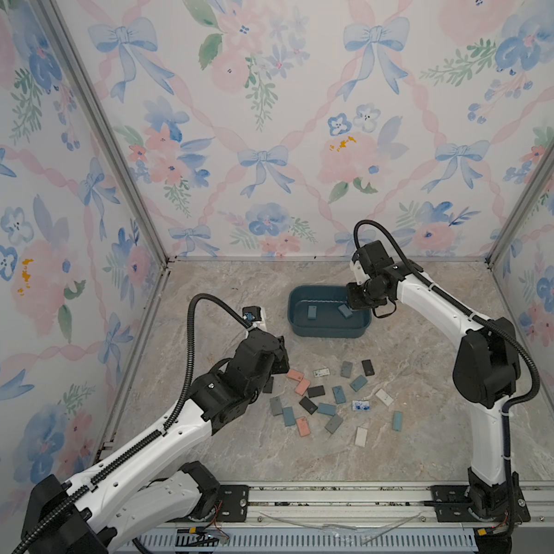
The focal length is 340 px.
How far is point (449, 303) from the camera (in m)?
0.61
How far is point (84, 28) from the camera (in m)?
0.74
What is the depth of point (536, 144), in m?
0.94
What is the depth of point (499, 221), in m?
1.14
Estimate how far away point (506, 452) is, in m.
0.61
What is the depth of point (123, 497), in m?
0.44
